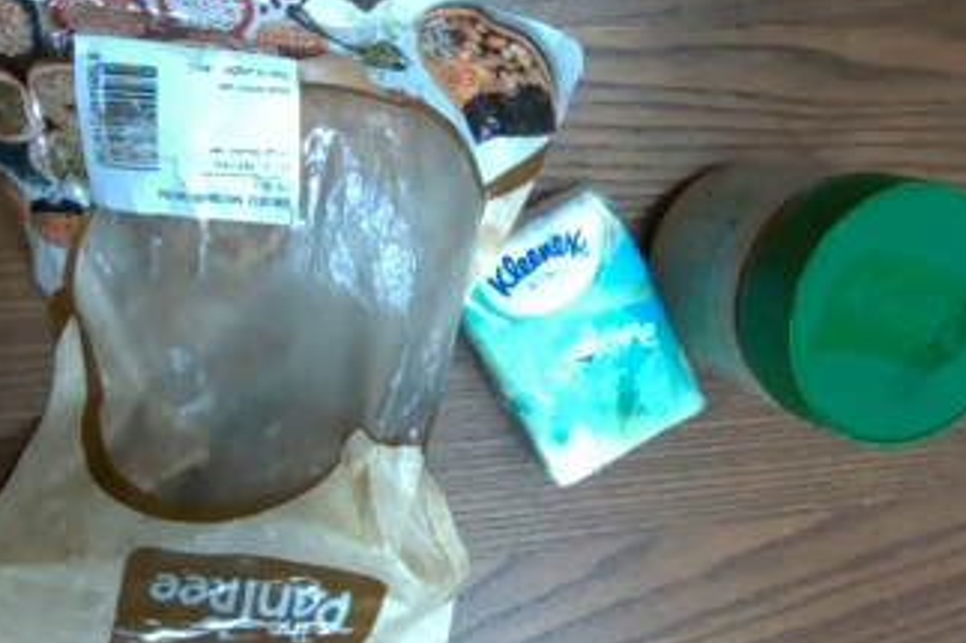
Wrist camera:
<question>Bucketing x into two bins where bin 0 is the right half, which does the green-lidded jar fall in, column 0 or column 1?
[A] column 0
[B] column 1</question>
<answer>[A] column 0</answer>
<question>For an arm entering from the left edge of the camera's view, which of the green-lidded jar or the teal tissue pack is first in line?
[A] the green-lidded jar
[B] the teal tissue pack</question>
<answer>[B] the teal tissue pack</answer>
